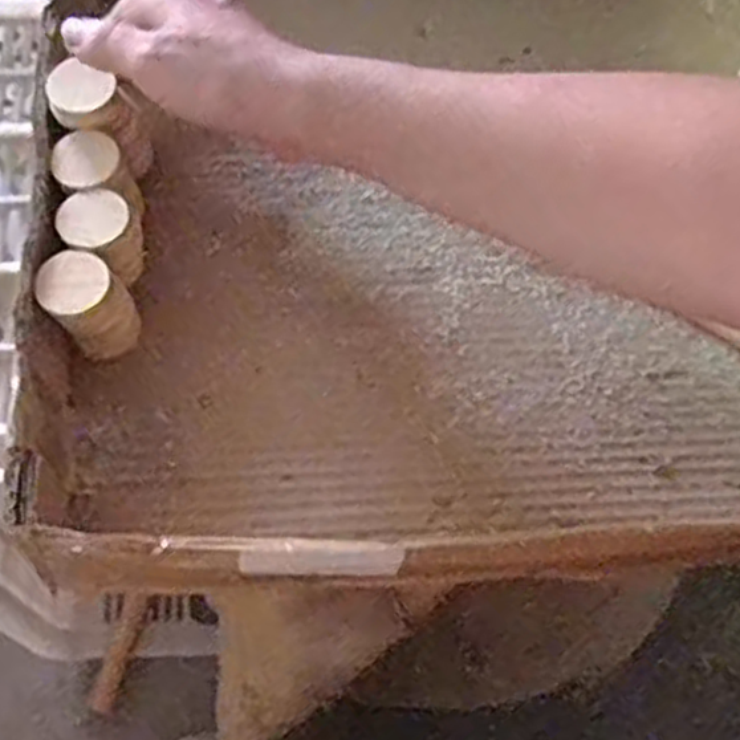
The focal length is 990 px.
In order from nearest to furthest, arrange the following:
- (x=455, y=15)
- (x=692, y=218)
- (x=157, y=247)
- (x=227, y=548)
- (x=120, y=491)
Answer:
(x=692, y=218), (x=227, y=548), (x=120, y=491), (x=157, y=247), (x=455, y=15)

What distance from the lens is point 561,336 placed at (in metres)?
0.519

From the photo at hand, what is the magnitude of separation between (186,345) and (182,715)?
0.610 meters

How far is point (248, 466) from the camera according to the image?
48.1cm

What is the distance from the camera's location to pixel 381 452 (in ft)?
1.596

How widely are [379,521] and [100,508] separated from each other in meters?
0.132

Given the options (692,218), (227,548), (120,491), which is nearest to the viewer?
(692,218)

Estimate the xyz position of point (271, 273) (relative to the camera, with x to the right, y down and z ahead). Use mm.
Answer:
(-53, -52, 530)

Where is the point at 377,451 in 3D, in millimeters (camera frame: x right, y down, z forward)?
(4, 40, 487)

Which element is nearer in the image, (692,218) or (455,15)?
(692,218)

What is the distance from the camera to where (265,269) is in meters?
0.531

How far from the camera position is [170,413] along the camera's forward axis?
0.494 metres

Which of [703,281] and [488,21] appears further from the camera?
[488,21]

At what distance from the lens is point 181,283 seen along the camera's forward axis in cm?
52.8

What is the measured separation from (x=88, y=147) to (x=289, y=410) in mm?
169

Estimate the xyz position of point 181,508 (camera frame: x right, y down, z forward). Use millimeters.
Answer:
(-90, 66, 468)

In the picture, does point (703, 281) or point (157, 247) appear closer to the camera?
point (703, 281)

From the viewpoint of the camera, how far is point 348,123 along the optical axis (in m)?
0.414

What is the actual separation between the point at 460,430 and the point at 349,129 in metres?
0.162

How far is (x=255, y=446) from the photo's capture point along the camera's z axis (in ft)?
1.593

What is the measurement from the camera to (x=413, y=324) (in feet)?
1.700

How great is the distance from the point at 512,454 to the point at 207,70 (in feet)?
0.759

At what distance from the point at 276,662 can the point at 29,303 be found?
36.0 centimetres
